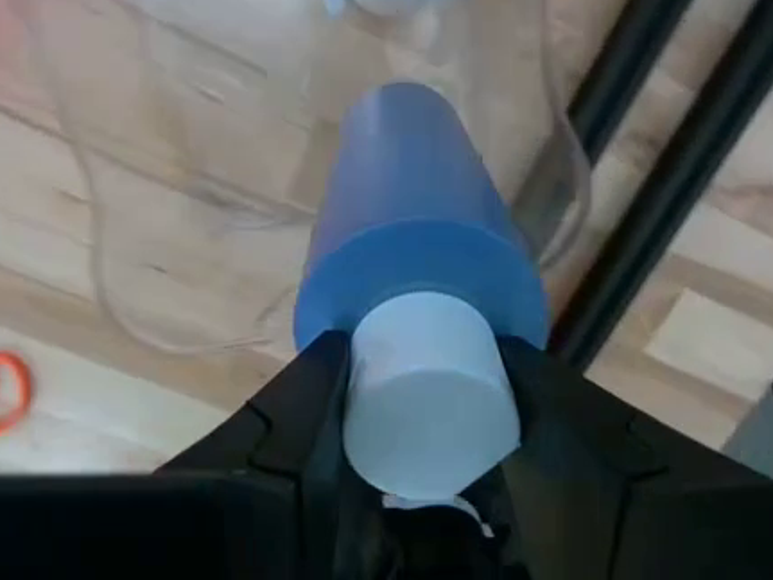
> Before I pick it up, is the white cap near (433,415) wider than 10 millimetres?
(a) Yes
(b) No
(a) Yes
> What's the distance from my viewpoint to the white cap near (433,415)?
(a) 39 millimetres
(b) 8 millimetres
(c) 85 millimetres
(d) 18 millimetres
(c) 85 millimetres
